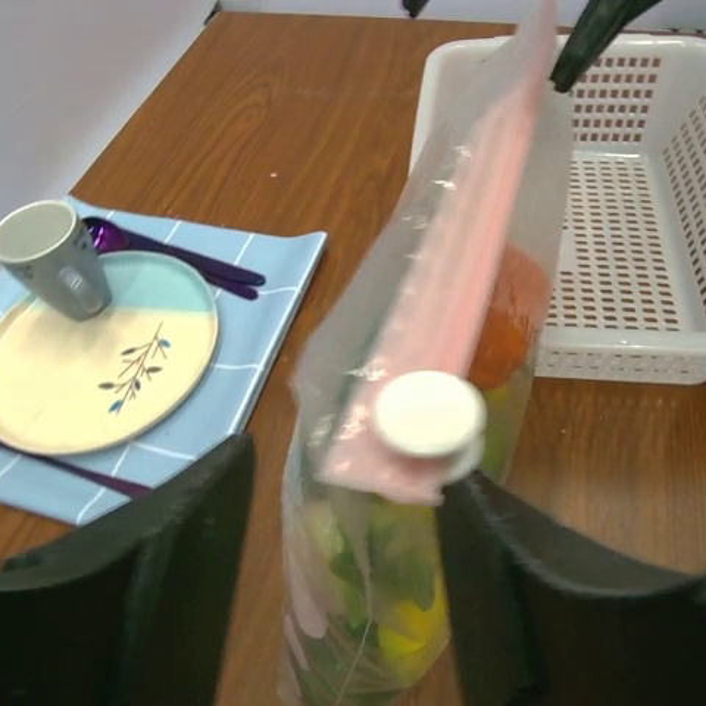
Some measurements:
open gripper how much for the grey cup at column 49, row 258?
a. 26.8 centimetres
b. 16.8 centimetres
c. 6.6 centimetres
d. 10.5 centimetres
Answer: c.
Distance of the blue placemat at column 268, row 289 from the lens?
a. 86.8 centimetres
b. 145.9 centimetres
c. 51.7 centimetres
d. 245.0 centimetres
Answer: c.
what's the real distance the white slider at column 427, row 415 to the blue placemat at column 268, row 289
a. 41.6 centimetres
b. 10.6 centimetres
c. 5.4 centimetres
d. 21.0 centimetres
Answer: a.
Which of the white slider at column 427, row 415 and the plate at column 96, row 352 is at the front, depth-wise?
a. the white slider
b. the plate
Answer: a.
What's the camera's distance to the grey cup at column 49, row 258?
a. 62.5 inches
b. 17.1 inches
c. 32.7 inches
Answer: b.
